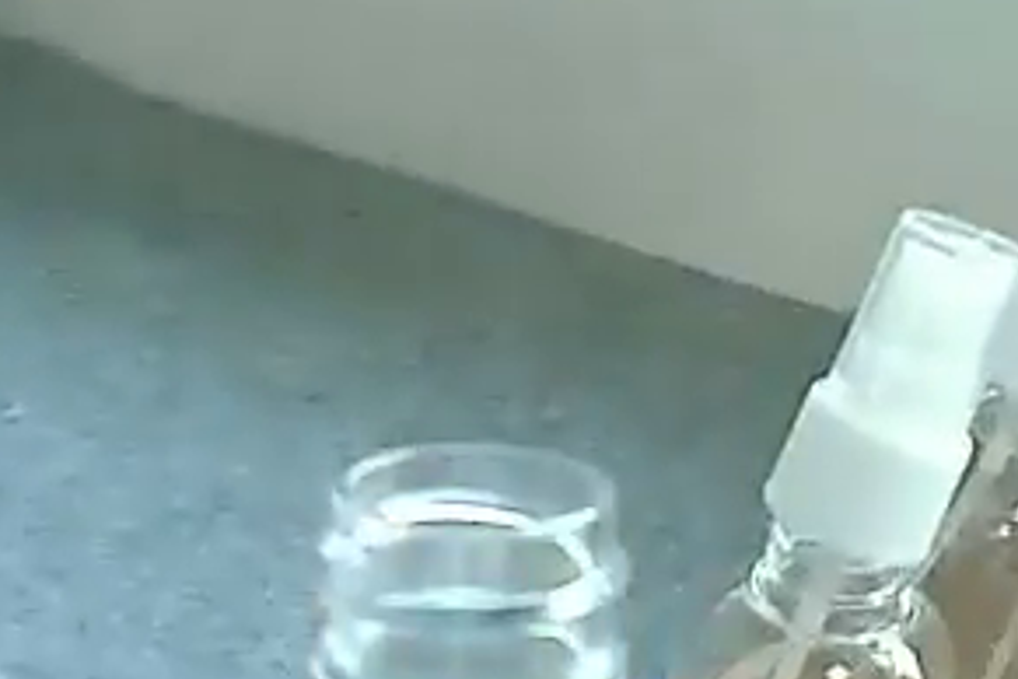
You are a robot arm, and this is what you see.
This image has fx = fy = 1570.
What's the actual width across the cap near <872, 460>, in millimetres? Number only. 18
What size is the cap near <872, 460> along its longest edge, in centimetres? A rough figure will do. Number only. 4
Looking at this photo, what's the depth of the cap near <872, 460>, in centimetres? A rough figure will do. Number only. 19
